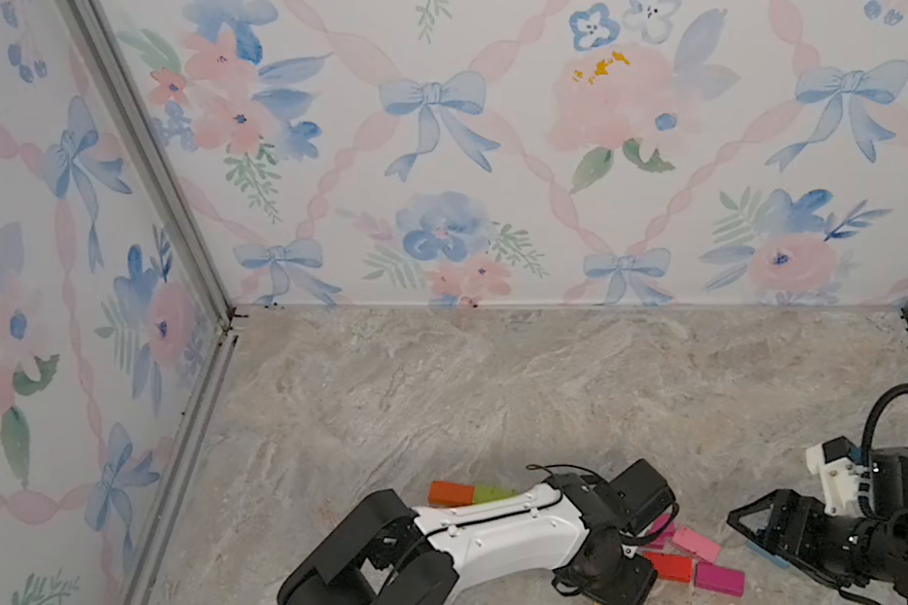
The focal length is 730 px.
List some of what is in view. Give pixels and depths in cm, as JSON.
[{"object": "magenta block flat", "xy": [709, 575], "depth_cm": 93.5}]
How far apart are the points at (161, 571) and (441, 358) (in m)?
0.497
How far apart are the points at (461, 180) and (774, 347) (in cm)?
56.8
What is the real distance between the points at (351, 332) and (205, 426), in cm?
26.9
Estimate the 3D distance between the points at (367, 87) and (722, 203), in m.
0.549
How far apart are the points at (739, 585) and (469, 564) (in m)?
0.513
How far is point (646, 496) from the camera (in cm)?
74.1
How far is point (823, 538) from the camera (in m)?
0.722
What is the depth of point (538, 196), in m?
1.105
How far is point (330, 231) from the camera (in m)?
1.151
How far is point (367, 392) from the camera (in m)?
1.129
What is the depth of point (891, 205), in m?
1.119
